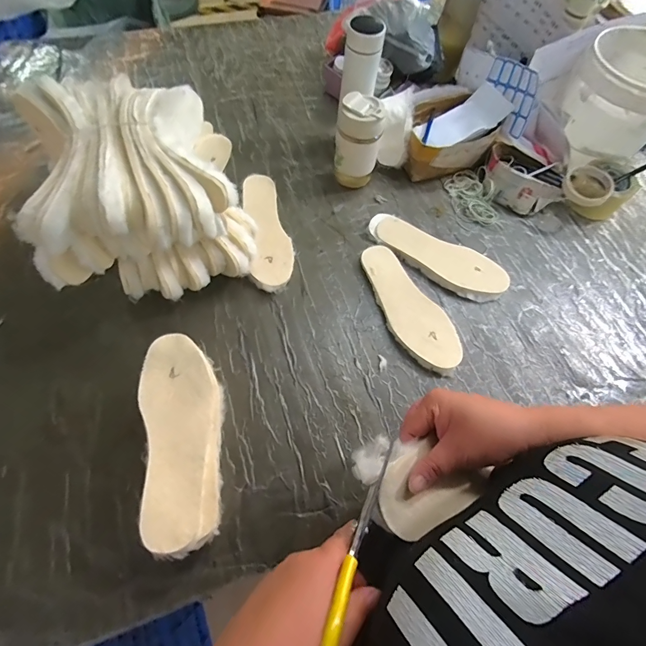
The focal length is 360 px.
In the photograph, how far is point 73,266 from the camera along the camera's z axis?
0.466 metres

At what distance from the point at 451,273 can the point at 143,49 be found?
2.941 ft

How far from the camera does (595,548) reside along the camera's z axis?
18.6 cm

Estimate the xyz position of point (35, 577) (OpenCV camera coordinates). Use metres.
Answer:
(-0.336, 0.297, 0.420)

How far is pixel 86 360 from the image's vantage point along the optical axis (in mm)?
549

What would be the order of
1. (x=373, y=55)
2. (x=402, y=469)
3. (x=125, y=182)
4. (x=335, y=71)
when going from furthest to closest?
1. (x=335, y=71)
2. (x=373, y=55)
3. (x=125, y=182)
4. (x=402, y=469)

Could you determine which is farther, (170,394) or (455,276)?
(455,276)

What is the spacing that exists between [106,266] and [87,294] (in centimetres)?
13.2

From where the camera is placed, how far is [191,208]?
42.0 cm

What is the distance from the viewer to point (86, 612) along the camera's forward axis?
0.413m

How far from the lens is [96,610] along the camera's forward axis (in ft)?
1.361

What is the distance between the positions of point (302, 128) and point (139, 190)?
20.59 inches

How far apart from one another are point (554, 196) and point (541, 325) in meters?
0.275

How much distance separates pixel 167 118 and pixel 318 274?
0.320 meters

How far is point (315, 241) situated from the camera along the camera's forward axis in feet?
2.214

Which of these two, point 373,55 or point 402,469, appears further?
point 373,55

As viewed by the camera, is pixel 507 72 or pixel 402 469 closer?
pixel 402 469

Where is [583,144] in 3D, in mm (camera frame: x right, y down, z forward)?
(522, -358, 721)

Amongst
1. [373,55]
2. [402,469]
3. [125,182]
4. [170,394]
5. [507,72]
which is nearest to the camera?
[402,469]

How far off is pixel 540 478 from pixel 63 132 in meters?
0.588

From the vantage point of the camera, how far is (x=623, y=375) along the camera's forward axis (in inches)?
22.86

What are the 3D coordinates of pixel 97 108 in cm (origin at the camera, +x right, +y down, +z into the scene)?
(-27.3, -26.0, 43.6)

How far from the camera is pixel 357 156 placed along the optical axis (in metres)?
0.668
